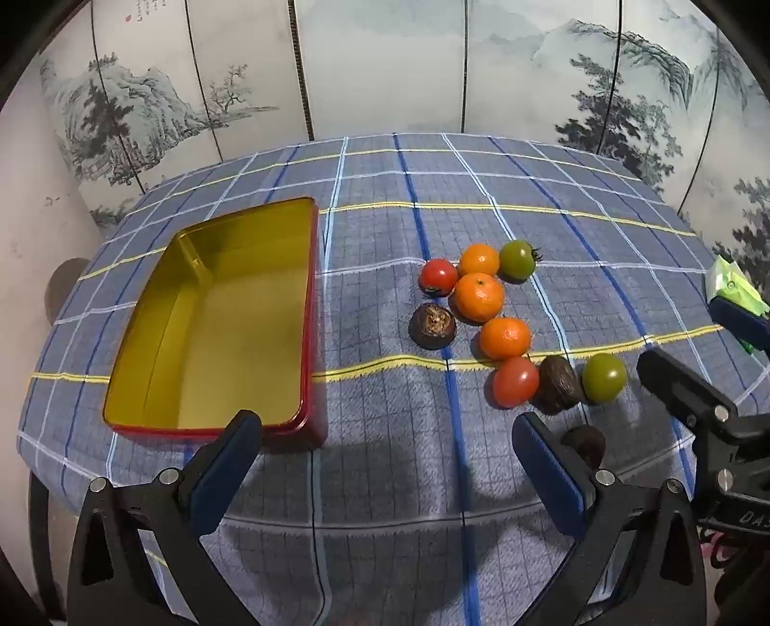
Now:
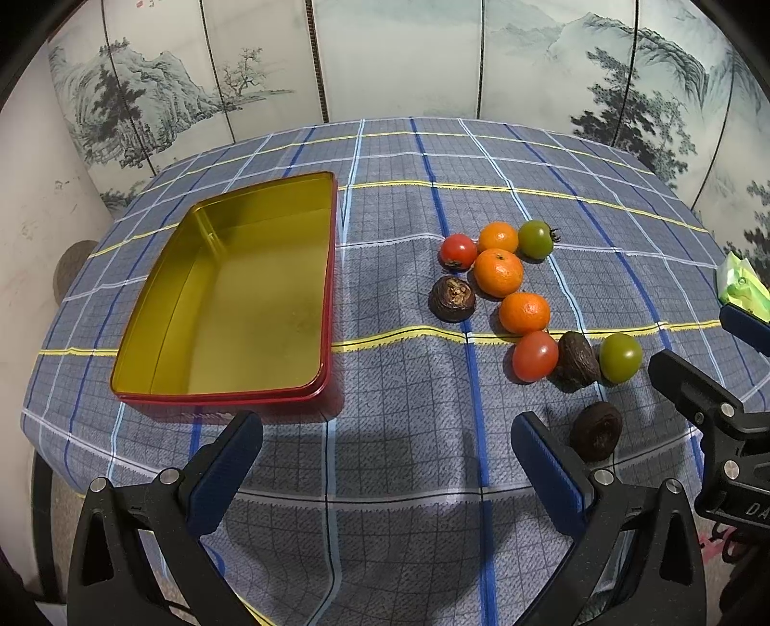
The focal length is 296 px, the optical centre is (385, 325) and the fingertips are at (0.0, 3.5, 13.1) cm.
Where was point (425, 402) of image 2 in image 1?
[406, 431]
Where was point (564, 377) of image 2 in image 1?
[545, 401]
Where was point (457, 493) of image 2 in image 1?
[438, 520]
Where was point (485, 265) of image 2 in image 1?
[465, 290]
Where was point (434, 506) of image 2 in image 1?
[416, 532]
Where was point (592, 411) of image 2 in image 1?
[573, 435]
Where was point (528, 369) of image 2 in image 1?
[509, 394]
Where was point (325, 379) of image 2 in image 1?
[306, 414]
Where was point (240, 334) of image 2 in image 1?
[226, 364]
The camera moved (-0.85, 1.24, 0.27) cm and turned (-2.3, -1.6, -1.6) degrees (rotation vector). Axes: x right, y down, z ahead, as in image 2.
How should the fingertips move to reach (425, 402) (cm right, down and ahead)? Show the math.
Match in image 1: (406, 431)
Lens distortion: too large to triangulate
Depth ≈ 17.3 cm
Right of the camera = (x − centre x) × depth / focal length = (425 − 385) × 17.3 / 296 = 2.3 cm
Down from the camera = (y − centre y) × depth / focal length = (402 − 325) × 17.3 / 296 = 4.5 cm
From the fingertips = (right, down, depth) − fingertips = (2.3, 4.5, 17.3) − (0.0, 3.5, 13.1) = (2.3, 1.0, 4.2) cm
Between the fingers? no
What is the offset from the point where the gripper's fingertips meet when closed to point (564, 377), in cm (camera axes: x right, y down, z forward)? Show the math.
Match in image 1: (545, 401)
Lens distortion: too large to triangulate
Depth ≈ 17.0 cm
Right of the camera ≈ 12.0 cm
Down from the camera ≈ 3.5 cm
From the fingertips = (right, down, depth) − fingertips = (12.0, 3.5, 17.0) − (0.0, 3.5, 13.1) = (12.0, 0.0, 3.9) cm
Between the fingers? no
